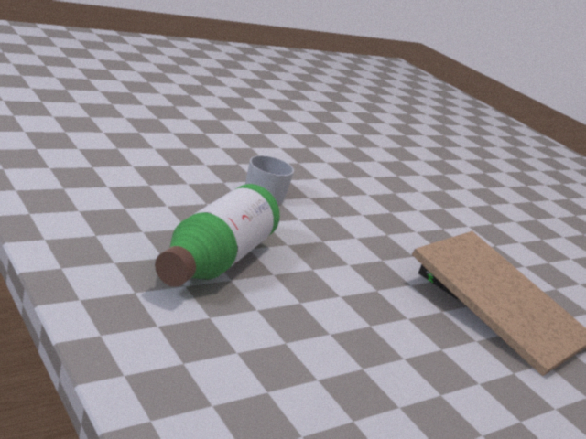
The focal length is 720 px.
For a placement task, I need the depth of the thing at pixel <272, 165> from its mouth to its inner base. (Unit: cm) 3.3
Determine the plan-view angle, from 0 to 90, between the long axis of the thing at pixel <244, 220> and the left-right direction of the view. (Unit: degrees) 66
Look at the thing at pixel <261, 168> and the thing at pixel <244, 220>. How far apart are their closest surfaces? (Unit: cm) 7.5
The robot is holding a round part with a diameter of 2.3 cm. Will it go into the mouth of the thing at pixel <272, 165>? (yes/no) Yes.
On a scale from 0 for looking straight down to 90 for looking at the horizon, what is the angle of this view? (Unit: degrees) 64
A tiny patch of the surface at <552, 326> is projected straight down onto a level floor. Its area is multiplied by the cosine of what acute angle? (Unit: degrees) 10
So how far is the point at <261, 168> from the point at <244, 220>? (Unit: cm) 19.3
